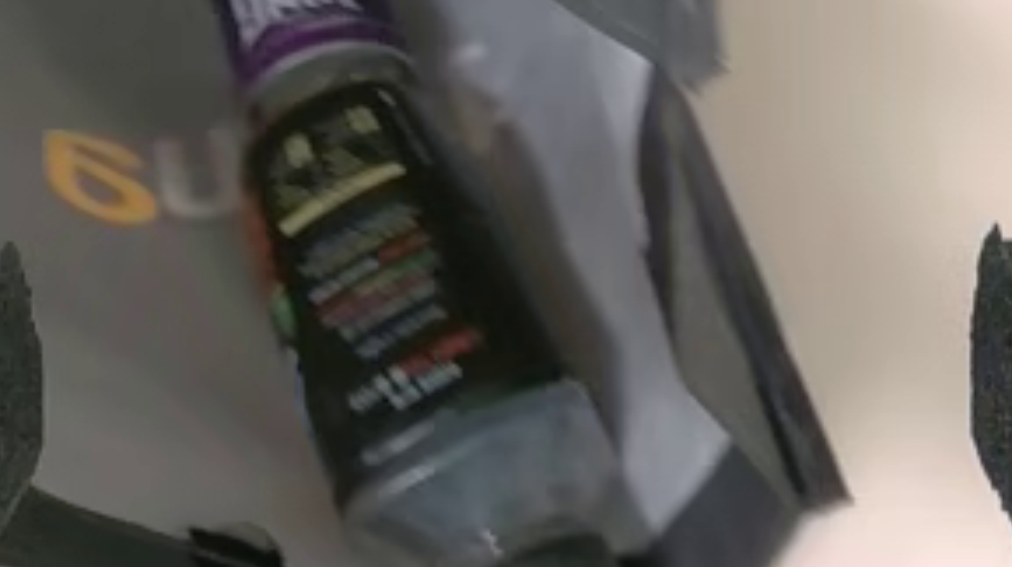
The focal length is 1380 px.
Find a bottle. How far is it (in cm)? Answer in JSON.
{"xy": [467, 449], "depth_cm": 32.2}
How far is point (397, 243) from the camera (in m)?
0.348
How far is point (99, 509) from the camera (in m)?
0.263
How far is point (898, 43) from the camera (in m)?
0.448
